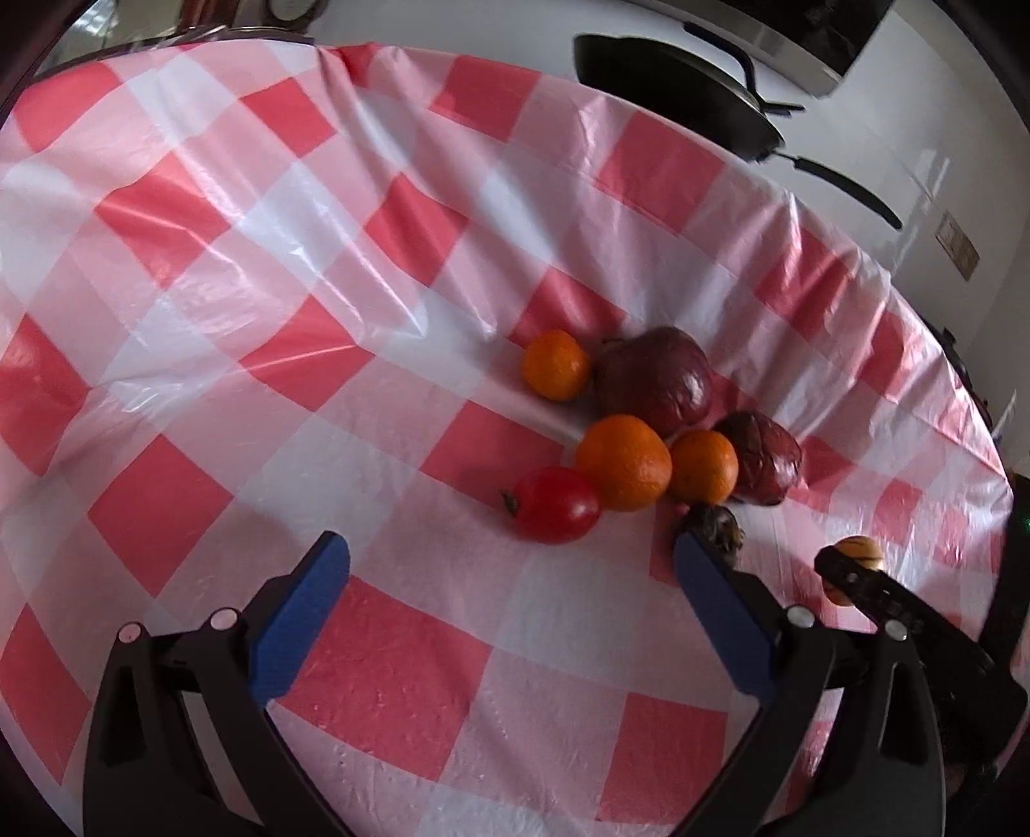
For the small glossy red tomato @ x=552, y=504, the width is 3 cm.
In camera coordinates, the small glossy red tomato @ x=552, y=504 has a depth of 15 cm.
